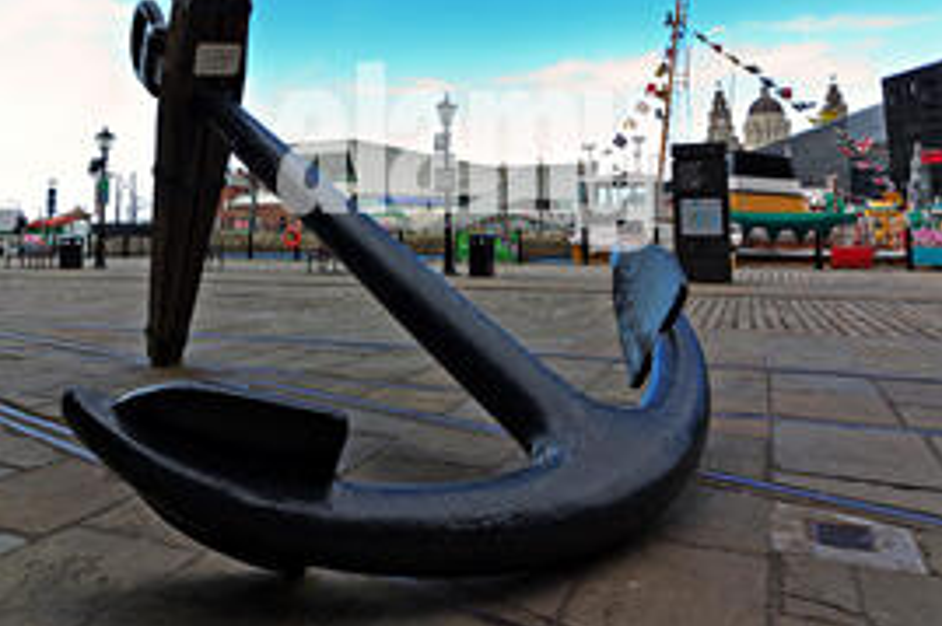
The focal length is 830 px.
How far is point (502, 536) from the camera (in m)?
2.370
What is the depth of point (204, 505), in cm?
208.1
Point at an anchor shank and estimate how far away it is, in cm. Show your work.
Pixel: (404, 285)
Endpoints: (197, 92), (562, 428)
Size in pixels = √((562 − 197)² + (428 − 92)²) = 496 px
True size ≈ 181.9 cm
Depth = focal length × true size / size in pixels = 830 × 181.9 / 496 = 304.4 cm
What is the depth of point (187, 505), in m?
2.081
